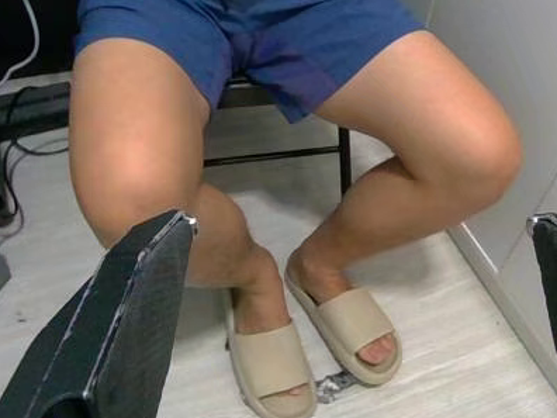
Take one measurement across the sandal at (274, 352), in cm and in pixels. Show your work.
True size ≈ 10.4 cm
Opposite edges: (232, 367), (300, 344)
Size in the image = √((300 - 232)² + (367 - 344)²) = 72 px
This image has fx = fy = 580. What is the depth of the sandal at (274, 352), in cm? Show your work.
Depth = focal length × true size / size in the image = 580 × 10.4 / 72 = 83.8 cm
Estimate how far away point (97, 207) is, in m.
0.503
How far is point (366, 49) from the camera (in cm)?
69.9
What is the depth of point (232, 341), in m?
0.856
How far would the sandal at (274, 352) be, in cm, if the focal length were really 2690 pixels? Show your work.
Depth = focal length × true size / size in the image = 2690 × 10.4 / 72 = 388.6 cm
